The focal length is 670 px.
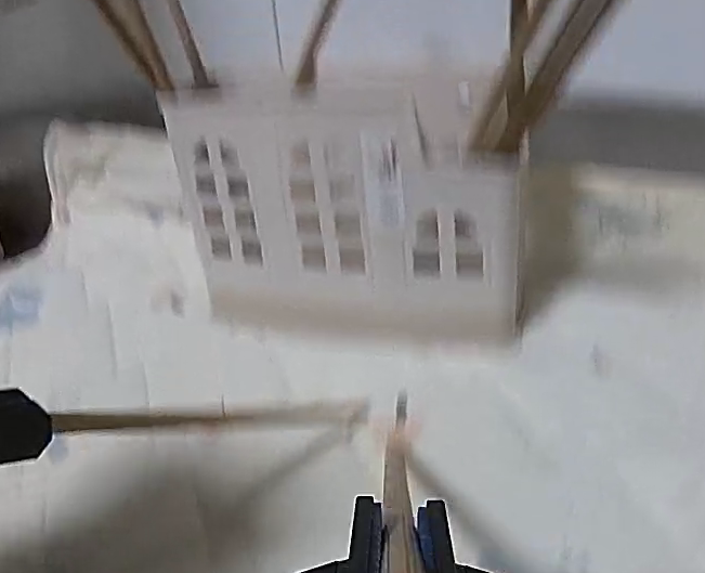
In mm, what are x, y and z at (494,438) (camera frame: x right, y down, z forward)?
(65, 69, 297)

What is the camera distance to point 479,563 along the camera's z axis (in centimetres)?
23.6

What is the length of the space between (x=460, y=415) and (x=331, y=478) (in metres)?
0.071

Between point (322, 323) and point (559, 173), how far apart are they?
17.7 centimetres

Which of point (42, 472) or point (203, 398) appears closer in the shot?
point (42, 472)

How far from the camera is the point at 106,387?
362 millimetres

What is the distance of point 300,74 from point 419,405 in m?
0.195

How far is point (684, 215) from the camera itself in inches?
15.04

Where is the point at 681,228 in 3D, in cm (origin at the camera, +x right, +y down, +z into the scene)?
(20.6, -4.1, 38.4)

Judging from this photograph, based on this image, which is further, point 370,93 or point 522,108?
point 370,93

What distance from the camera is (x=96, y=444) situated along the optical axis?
319 mm

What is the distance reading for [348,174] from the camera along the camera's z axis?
1.072 ft

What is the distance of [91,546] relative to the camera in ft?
0.855

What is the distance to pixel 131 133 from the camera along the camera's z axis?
48.4 centimetres

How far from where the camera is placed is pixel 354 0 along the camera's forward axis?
428mm

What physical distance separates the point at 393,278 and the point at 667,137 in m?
0.197

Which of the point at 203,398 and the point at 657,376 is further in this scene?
the point at 203,398

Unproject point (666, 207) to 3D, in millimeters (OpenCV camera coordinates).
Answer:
(196, -53, 385)

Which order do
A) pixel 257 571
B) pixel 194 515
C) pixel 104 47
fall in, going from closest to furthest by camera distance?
1. pixel 257 571
2. pixel 194 515
3. pixel 104 47

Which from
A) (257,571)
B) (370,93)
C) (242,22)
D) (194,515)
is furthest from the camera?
(242,22)

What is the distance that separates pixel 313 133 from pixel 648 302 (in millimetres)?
223

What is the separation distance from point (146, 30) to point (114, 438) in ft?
0.706

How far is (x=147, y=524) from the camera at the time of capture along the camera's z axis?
0.886ft
